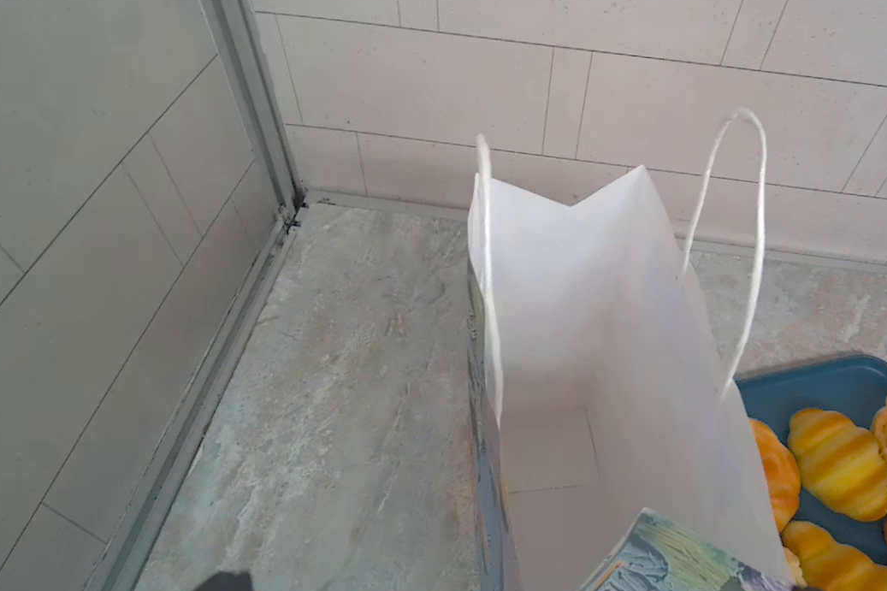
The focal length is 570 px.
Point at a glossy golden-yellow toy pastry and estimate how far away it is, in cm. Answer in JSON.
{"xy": [836, 448], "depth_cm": 47.1}
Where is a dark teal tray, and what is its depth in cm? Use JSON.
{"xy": [848, 384], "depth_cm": 56.2}
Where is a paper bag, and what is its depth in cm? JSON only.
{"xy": [631, 552], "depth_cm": 23.3}
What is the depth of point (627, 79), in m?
0.57
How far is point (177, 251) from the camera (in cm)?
53.4
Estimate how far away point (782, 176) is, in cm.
62.8
